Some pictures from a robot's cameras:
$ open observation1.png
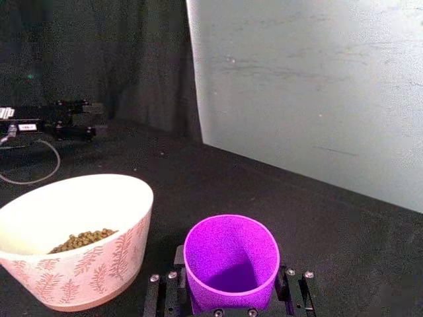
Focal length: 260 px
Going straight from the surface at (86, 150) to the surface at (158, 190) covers 0.288 m.
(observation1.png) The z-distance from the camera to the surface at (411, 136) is 0.564 m.
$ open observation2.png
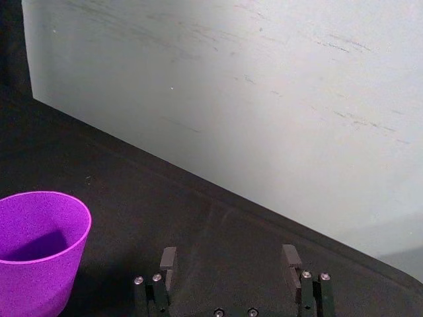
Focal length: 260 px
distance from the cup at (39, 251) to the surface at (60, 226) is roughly 0.032 m
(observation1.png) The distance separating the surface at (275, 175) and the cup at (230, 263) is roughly 0.297 m.
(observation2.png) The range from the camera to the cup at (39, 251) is 0.212 m.
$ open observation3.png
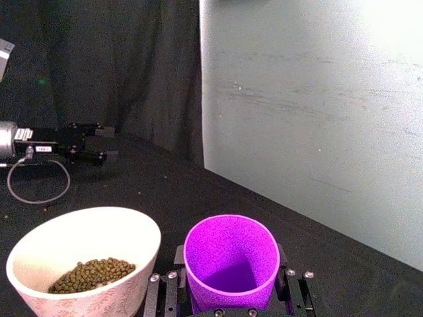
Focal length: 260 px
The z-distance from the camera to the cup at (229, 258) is 0.166 m.
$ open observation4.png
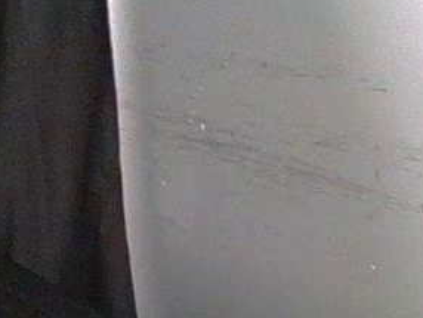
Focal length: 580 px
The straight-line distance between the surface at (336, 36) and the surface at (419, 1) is 0.113 m.
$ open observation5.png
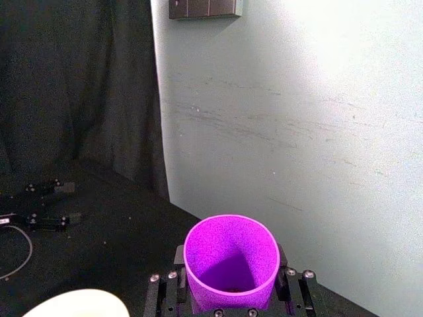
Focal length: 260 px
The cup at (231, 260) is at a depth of 0.166 m.
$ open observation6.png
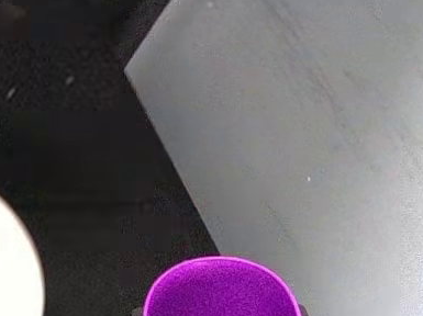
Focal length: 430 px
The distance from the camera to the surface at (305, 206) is 0.746 m.
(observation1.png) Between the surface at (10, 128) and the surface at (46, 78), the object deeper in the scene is the surface at (46, 78).
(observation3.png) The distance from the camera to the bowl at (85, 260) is 0.307 m.
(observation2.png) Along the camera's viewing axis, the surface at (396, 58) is 0.529 m out.
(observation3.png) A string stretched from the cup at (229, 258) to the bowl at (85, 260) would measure 0.222 m.
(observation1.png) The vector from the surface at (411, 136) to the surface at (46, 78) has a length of 0.973 m.
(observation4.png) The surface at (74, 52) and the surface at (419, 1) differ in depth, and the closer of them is the surface at (419, 1).
